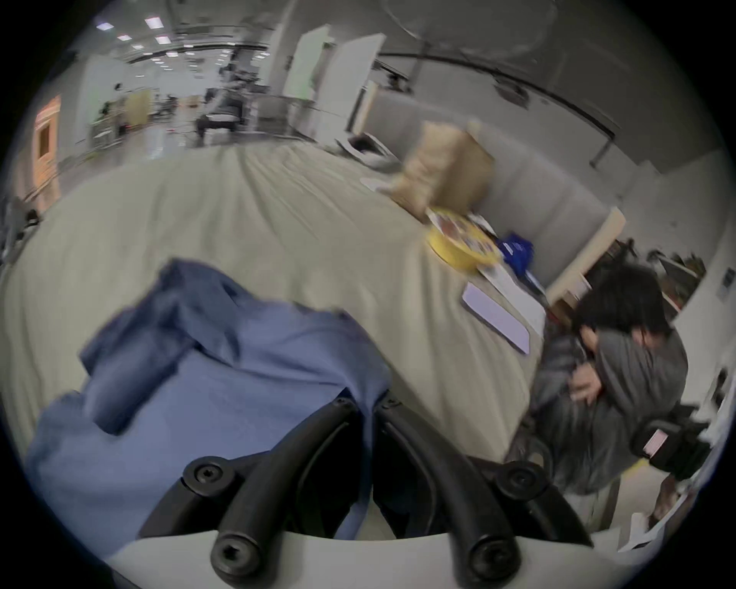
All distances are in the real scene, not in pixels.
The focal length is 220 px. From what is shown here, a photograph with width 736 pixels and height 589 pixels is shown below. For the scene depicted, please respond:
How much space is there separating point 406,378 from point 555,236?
2.226ft

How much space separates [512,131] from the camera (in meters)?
0.46

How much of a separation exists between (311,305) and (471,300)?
26.0cm

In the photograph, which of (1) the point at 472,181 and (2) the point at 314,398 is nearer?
(2) the point at 314,398

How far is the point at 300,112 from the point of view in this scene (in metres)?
2.88

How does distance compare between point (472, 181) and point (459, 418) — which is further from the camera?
point (472, 181)

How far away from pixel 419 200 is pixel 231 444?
53.9cm

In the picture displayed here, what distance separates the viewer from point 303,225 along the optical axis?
0.34 metres

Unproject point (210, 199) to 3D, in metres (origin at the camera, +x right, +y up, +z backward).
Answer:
(-0.293, 0.178, -0.312)

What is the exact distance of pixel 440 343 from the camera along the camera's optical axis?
0.26 meters

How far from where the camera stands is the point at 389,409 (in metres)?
0.08

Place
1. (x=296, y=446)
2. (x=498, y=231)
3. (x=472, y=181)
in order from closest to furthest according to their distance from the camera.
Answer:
(x=296, y=446) < (x=472, y=181) < (x=498, y=231)

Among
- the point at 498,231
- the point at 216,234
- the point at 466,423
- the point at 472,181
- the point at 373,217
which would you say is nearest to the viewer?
the point at 466,423

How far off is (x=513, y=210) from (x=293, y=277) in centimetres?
69.5

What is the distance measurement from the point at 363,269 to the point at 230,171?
0.43 meters

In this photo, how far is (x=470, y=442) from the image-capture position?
17.6cm

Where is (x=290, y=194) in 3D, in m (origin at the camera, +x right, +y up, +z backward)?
(-0.159, 0.209, -0.401)

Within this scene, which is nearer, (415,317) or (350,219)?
(415,317)

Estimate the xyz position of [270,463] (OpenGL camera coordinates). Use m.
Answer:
(-0.029, -0.050, -0.048)

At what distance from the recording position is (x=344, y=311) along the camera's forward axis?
24.3cm

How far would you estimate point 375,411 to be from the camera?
3.29 inches

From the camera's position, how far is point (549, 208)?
0.48 meters

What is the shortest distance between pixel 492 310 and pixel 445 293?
0.332ft
